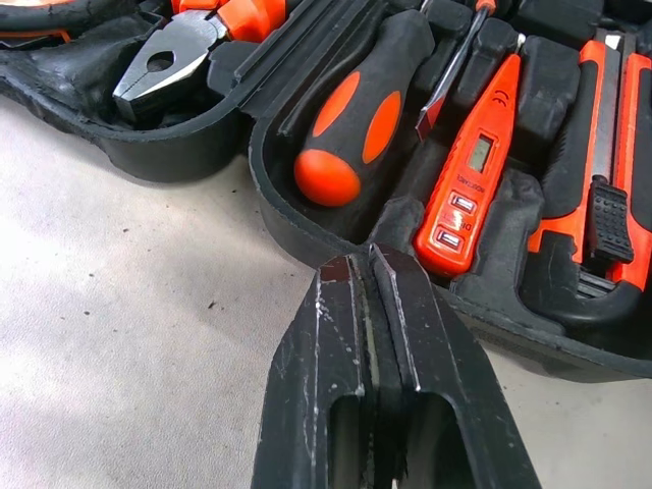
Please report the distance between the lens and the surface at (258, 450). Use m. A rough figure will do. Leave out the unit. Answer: 0.05
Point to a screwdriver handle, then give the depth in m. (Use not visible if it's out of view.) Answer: (357, 113), 0.12m
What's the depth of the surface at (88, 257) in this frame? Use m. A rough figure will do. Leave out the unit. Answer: 0.12
